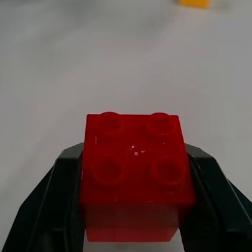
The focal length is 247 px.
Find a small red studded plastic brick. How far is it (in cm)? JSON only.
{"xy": [132, 175], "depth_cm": 6.9}
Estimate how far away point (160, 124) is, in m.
0.079
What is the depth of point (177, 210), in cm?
6.8
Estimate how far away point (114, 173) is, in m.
0.068
